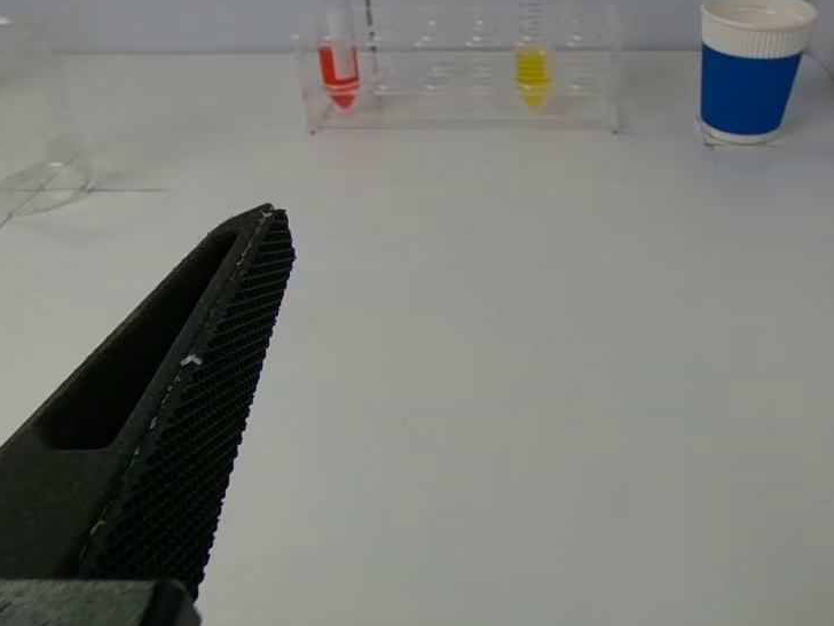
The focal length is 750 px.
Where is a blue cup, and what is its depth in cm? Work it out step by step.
Position in the image: (756, 23)
Edge pixels: (701, 66), (796, 69)
Size in the image = √((796 - 701)² + (69 - 66)²) = 95 px
Real size ≈ 6.3 cm
Depth = focal length × real size / size in the image = 750 × 6.3 / 95 = 49.7 cm
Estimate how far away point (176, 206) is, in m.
0.480
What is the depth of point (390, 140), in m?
0.553
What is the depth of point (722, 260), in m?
0.423
